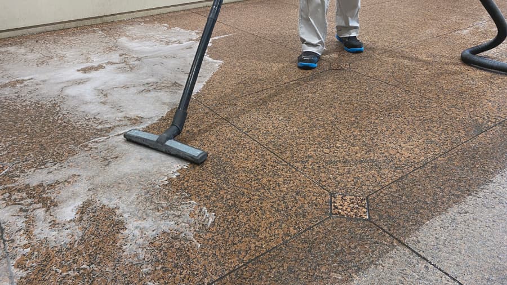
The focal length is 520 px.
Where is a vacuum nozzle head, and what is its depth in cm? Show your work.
Location: (167, 146)
Endpoints: (124, 133), (205, 158)
Apparent size = sqrt((205 - 124)**2 + (158 - 133)**2) = 85 px
Real size ~ 35.1 cm
Depth = focal length * real size / apparent size = 520 * 35.1 / 85 = 214.7 cm
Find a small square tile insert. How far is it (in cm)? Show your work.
Location: (349, 206)
Endpoints: (331, 202), (367, 210)
Apparent size = sqrt((367 - 331)**2 + (210 - 202)**2) = 37 px
Real size ~ 13.4 cm
Depth = focal length * real size / apparent size = 520 * 13.4 / 37 = 188.3 cm
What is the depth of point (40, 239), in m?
1.787
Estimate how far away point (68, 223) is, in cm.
184.6
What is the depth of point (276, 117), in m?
2.484
